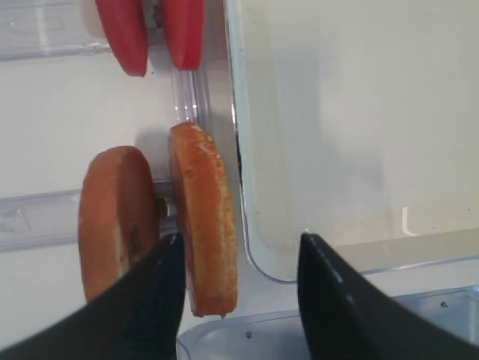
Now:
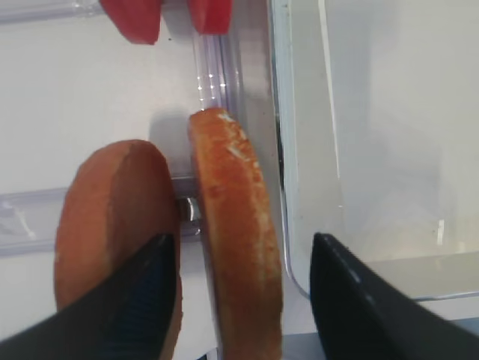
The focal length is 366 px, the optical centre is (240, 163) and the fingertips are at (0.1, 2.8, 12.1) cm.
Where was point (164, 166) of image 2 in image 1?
[148, 170]
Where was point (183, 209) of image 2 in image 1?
[161, 207]
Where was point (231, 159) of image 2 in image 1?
[201, 153]
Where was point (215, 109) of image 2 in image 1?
[189, 123]
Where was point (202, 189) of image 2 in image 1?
[181, 172]
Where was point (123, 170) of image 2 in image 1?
[123, 164]
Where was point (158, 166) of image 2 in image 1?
[144, 169]
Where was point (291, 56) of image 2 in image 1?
[246, 87]
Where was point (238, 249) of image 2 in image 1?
[206, 210]
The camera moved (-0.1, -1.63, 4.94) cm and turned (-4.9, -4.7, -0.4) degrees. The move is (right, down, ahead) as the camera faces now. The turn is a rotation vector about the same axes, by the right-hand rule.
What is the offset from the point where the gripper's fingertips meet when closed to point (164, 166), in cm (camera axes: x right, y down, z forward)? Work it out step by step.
In image 1: (148, 170)
Lens distortion: small
Without the rotation = (148, 170) rotated by (4.9, 4.7, 0.4) degrees = (179, 138)
Shift in y = 138 − 166 = -28 px
Pixels from centre = 138 − 163 = -25 px
Depth = (focal length × move down − pixels from centre × move ahead) / shift = (366 × (-1.63) − (-25) × 4.94) / (-28) = (-596.58 − (-123.5)) / (-28) = -473.08 / (-28) = 16.9 cm
Right of the camera = (x − centre x) × depth / focal length = (164 − 240) × 16.9 / 366 = -3.5 cm
Down from the camera = (y − centre y) × depth / focal length = (166 − 163) × 16.9 / 366 = 0.1 cm
From the fingertips = (right, down, depth) − fingertips = (-3.5, 0.1, 16.9) − (0.1, 2.8, 12.1) = (-3.6, -2.7, 4.8) cm
Between the fingers? no
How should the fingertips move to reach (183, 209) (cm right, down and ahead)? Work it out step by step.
In image 1: (161, 207)
Lens distortion: small
Without the rotation = (161, 207) rotated by (4.9, 4.7, 0.4) degrees = (192, 175)
Shift in y = 175 − 209 = -34 px
Pixels from centre = 175 − 163 = 12 px
Depth = (focal length × move down − pixels from centre × move ahead) / shift = (366 × (-1.63) − 12 × 4.94) / (-34) = (-596.58 − 59.28) / (-34) = -655.86 / (-34) = 19.3 cm
Right of the camera = (x − centre x) × depth / focal length = (183 − 240) × 19.3 / 366 = -3.0 cm
Down from the camera = (y − centre y) × depth / focal length = (209 − 163) × 19.3 / 366 = 2.4 cm
From the fingertips = (right, down, depth) − fingertips = (-3.0, 2.4, 19.3) − (0.1, 2.8, 12.1) = (-3.1, -0.4, 7.2) cm
Between the fingers? no
